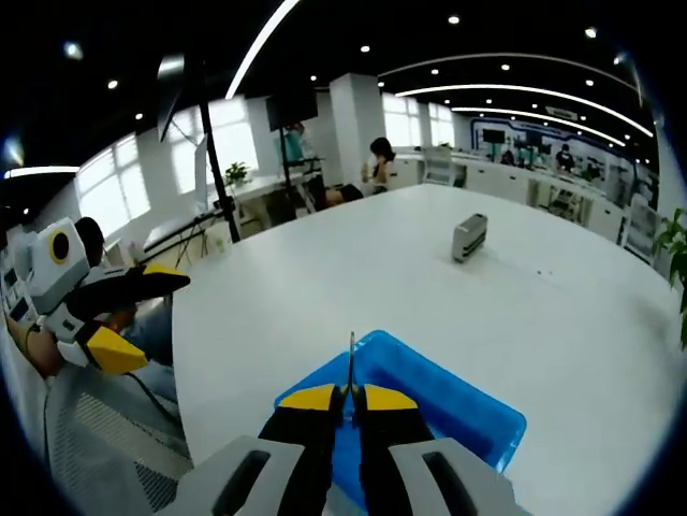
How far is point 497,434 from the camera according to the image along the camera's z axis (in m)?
0.12

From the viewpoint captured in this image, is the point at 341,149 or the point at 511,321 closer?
the point at 511,321

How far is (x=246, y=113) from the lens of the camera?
3015 millimetres

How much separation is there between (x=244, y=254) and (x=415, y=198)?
0.63 m

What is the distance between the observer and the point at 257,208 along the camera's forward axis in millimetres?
2817

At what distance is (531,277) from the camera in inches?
12.39

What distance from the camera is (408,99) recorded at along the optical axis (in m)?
4.42

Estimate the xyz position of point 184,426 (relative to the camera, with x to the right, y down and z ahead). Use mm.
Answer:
(-186, 174, 167)

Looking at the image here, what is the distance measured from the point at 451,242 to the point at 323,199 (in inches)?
81.53

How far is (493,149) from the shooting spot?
12.559 ft

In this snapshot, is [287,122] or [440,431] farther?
[287,122]

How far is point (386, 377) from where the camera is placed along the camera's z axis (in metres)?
0.21

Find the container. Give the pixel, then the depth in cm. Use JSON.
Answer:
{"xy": [451, 404], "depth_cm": 15.6}

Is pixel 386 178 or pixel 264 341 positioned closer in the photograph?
pixel 264 341

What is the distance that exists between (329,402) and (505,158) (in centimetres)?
629.7

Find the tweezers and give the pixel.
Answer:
(351, 356)

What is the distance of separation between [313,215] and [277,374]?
0.59m

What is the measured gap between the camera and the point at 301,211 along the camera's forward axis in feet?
7.51

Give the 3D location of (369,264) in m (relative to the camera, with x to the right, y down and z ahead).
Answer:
(0.044, -0.019, 0.418)
